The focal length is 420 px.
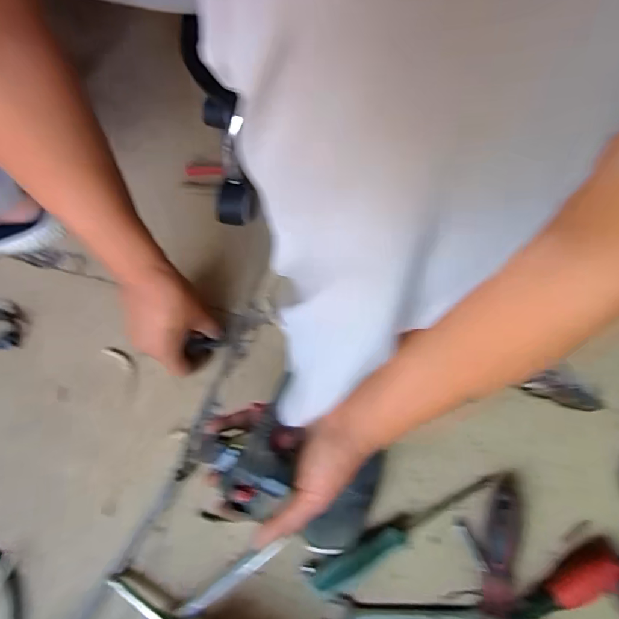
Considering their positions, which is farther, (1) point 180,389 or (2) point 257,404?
(1) point 180,389

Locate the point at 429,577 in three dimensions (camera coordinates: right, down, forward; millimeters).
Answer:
(112, 248, 411)

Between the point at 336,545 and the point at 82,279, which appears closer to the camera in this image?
the point at 336,545

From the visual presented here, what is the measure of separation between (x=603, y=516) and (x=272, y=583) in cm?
31.2

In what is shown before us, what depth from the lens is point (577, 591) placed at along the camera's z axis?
1.202 feet

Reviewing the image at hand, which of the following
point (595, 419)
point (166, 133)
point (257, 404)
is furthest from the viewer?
point (166, 133)

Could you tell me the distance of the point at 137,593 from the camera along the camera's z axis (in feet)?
1.285

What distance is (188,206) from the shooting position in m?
0.762

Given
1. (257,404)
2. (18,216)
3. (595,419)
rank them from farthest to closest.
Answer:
(18,216) → (595,419) → (257,404)

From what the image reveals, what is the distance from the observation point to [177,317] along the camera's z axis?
406 millimetres

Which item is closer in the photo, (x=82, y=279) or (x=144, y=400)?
(x=144, y=400)

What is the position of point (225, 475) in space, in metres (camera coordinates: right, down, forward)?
(-0.067, 0.131, 0.345)

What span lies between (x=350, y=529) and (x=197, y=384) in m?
0.213

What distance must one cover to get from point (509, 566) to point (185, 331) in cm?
35.8

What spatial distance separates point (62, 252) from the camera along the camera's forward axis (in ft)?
1.814

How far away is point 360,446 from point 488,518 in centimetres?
17.7

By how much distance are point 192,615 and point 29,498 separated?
0.643 ft

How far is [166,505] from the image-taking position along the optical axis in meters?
0.429

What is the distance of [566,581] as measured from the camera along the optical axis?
1.229 feet

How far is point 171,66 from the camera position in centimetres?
71.0

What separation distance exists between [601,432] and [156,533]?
45.5 cm

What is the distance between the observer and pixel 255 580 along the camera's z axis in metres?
0.406

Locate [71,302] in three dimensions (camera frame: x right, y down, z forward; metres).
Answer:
(-0.294, -0.010, 0.526)
